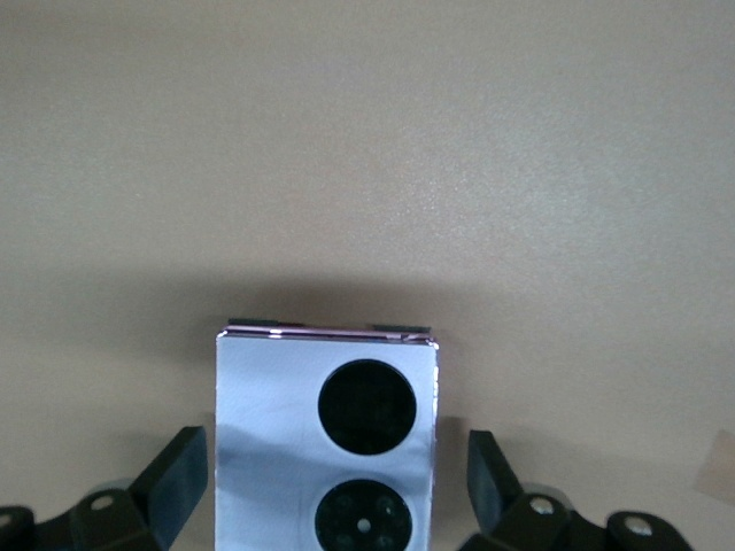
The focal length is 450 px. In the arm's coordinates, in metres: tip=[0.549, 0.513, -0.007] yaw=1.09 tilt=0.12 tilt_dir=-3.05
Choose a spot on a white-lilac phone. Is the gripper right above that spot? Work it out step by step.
White-lilac phone: pixel (326, 442)
Where the gripper would land: (341, 438)
Offset right in the image ≈ -0.001 m
Offset up in the image ≈ 0.007 m
Image right, in the arm's axes = (cos(yaw), sin(yaw)) = (cos(1.09), sin(1.09)) = (0.462, 0.887)
Image up, in the arm's axes = (-sin(yaw), cos(yaw)) = (-0.887, 0.462)
Move = offset right × image right + offset up × image up = -0.001 × (0.462, 0.887) + 0.007 × (-0.887, 0.462) = (-0.007, 0.002) m
New position = tip + move = (0.549, 0.513) + (-0.007, 0.002) = (0.542, 0.515) m
Length of the move = √((-0.007)² + 0.002²) = 0.007 m
Lined up (within 0.02 m)? 0.007 < 0.02, so yes
